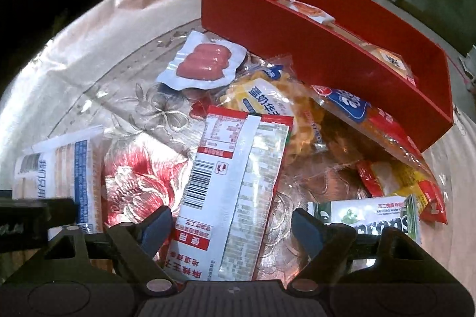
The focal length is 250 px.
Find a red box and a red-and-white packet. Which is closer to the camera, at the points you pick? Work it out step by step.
Red box: at (240, 9), depth ≈ 21.8 cm
Red-and-white packet: at (231, 187), depth ≈ 15.2 cm
Compare the depths: 15.2 < 21.8
Closer: red-and-white packet
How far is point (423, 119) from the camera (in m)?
0.171
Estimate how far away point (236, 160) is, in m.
0.157
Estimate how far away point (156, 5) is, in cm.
29.3
